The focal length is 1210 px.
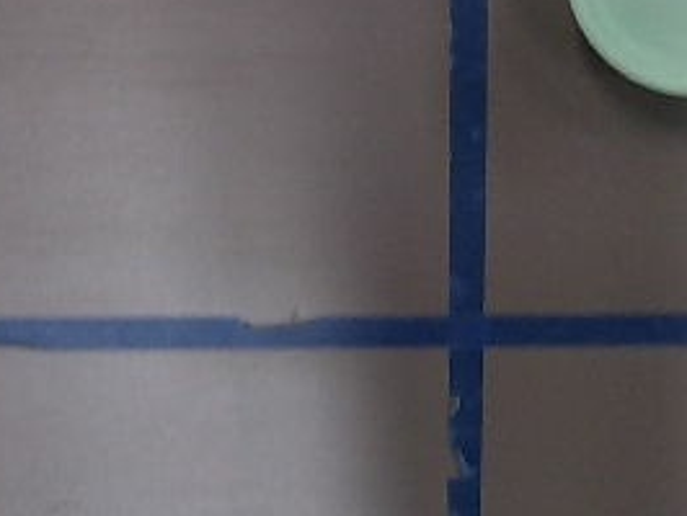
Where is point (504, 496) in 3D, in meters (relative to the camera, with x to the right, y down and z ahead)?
(0.047, 0.070, 0.351)

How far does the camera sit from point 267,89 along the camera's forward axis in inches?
12.71

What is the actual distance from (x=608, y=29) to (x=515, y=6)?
25 millimetres

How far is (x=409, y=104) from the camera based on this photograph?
1.055 feet

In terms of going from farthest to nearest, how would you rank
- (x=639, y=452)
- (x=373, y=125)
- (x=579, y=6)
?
(x=639, y=452) → (x=373, y=125) → (x=579, y=6)

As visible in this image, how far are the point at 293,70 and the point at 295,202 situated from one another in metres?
0.036

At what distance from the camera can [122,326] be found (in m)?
0.343

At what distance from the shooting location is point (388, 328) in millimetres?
339

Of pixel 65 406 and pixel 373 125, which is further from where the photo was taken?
pixel 65 406

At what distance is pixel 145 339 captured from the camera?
0.343 m

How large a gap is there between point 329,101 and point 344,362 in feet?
0.242

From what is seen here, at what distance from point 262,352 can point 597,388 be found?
96mm

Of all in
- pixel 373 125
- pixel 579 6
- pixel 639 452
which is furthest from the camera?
pixel 639 452

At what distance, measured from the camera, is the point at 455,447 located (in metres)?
0.347

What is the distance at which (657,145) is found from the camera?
0.320 m

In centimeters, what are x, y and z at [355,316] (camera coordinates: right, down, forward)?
(0.3, 1.6, 33.8)

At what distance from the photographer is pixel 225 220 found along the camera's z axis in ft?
1.093

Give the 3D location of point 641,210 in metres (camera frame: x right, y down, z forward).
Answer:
(0.081, -0.013, 0.325)

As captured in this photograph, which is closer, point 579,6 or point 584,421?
point 579,6

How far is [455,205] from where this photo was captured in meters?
0.328

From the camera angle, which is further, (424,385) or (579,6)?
(424,385)

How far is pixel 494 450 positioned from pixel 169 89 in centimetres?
13.6

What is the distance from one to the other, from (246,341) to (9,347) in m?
0.066
